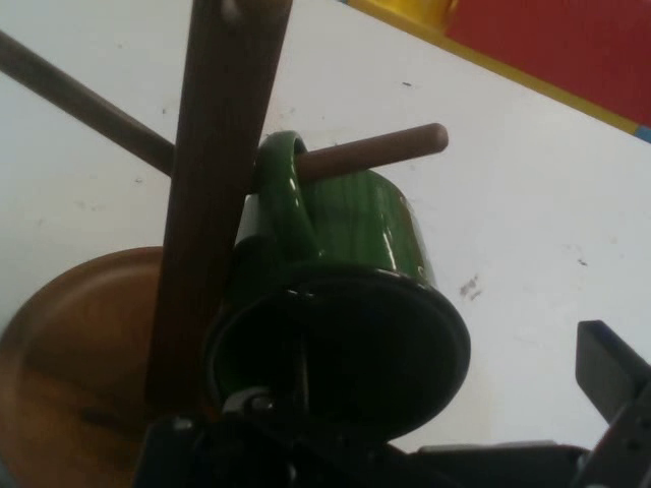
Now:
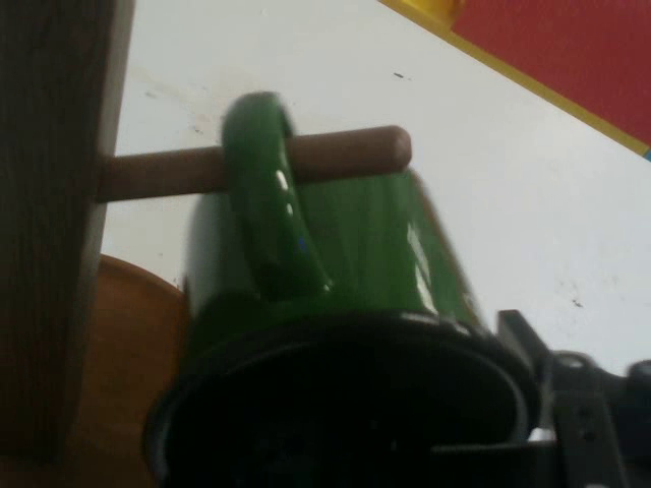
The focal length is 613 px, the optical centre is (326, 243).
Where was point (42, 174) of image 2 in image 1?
[220, 177]
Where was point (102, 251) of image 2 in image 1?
hidden
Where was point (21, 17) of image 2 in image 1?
[223, 83]
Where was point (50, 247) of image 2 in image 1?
[218, 226]
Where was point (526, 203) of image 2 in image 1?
[530, 183]
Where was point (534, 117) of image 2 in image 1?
[529, 108]
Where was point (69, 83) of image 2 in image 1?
[244, 119]
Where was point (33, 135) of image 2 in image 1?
[219, 152]
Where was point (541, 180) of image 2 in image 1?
[541, 162]
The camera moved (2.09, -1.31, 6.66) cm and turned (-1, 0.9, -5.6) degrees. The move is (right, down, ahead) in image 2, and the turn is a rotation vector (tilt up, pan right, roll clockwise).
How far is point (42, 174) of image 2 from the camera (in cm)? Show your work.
Same point in image 1: (220, 177)
Lens distortion: small
With the camera's turn undone = (220, 177) rotated by (1, -0.9, 5.6) degrees = (217, 155)
Disparity in x = 217 - 42 = 175 px
Pixels from centre = 217 - 326 = -109 px
Depth = (focal length * move right - pixels from centre * move ahead) / disparity = (613 * 2.09 - (-109) * 6.66) / 175 = (1281.17 - (-725.94)) / 175 = 2007.11 / 175 = 11.5 cm
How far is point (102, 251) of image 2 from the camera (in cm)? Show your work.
Same point in image 1: hidden, so can't triangulate
Estimated depth ~ 28.5 cm
